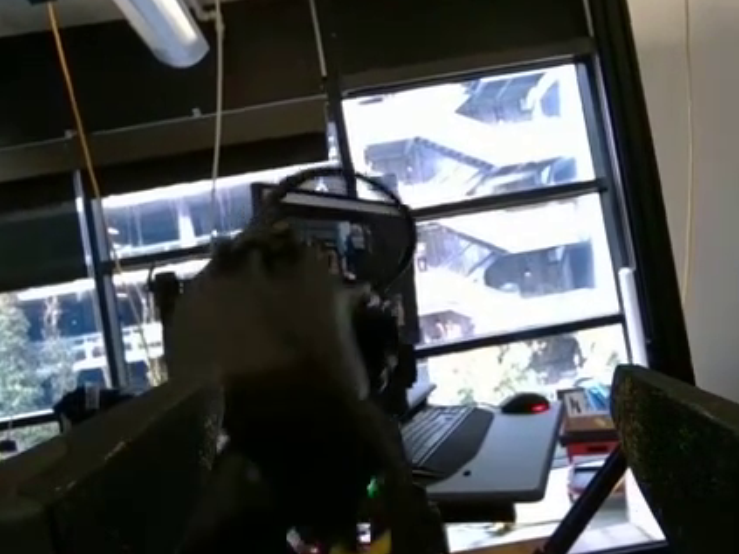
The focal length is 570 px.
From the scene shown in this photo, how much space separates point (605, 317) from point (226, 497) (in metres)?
3.765

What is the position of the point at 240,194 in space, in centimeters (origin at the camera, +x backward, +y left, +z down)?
(-351.5, 80.7, -51.0)

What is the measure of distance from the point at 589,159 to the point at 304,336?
12.561 feet

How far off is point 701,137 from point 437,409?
9.510ft

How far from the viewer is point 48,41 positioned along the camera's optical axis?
3439 millimetres

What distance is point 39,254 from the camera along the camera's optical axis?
3.452m

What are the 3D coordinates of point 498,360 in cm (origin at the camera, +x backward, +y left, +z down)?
(-359.9, -81.8, 53.4)

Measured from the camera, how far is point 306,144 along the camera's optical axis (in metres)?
3.525

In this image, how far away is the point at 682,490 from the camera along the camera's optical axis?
8.6 centimetres

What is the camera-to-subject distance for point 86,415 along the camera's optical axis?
2545mm

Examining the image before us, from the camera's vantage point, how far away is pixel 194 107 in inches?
136.07

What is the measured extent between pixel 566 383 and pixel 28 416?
3375mm

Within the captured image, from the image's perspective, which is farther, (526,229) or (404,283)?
(526,229)

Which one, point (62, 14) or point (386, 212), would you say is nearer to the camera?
point (386, 212)

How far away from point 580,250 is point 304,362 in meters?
3.748

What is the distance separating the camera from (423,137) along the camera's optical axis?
11.848 feet

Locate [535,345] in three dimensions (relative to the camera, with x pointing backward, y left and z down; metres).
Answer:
(-3.610, -1.054, 0.435)

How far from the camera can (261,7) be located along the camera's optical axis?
138.48 inches

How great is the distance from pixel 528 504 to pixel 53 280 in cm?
339.4

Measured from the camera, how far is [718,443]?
0.078 m
